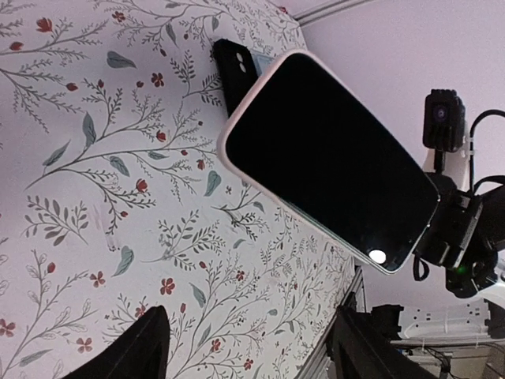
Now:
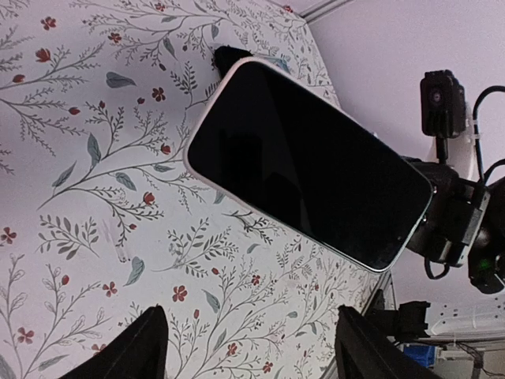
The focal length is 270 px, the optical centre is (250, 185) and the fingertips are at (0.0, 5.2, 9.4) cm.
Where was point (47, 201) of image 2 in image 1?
[36, 181]
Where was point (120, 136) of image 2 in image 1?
[116, 119]
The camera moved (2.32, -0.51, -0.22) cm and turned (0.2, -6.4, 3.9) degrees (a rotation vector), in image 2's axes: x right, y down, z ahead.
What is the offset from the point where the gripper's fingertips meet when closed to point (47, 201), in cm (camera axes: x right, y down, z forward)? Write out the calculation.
In image 1: (36, 181)
Lens distortion: noticeable, but triangulation still works here
Without the rotation = (36, 181) rotated by (-0.2, 6.4, -3.9) degrees = (81, 195)
Disparity in x = 81 − 47 = 34 px
Pixels from centre = 81 − 250 = -169 px
Depth = (focal length × move right − pixels from centre × move ahead) ÷ disparity = (270 × 2.32 − (-169) × (-0.22)) ÷ 34 = (626.4 − 37.18) ÷ 34 = 589.22 ÷ 34 = 17.3 cm
Right of the camera ≈ -16.1 cm
Down from the camera ≈ 1.3 cm
From the fingertips = (right, down, depth) − fingertips = (-16.1, 1.3, 17.3) − (0.0, 5.2, 9.4) = (-16.1, -3.9, 7.9) cm
Between the fingers? no
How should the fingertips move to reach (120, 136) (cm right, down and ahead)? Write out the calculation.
In image 1: (116, 119)
Lens distortion: noticeable, but triangulation still works here
Without the rotation = (116, 119) rotated by (-0.2, 6.4, -3.9) degrees = (148, 131)
Disparity in x = 148 − 120 = 28 px
Pixels from centre = 148 − 250 = -102 px
Depth = (focal length × move right − pixels from centre × move ahead) ÷ disparity = (270 × 2.32 − (-102) × (-0.22)) ÷ 28 = (626.4 − 22.44) ÷ 28 = 603.96 ÷ 28 = 21.6 cm
Right of the camera ≈ -11.4 cm
Down from the camera ≈ -4.3 cm
From the fingertips = (right, down, depth) − fingertips = (-11.4, -4.3, 21.6) − (0.0, 5.2, 9.4) = (-11.4, -9.5, 12.2) cm
Between the fingers? no
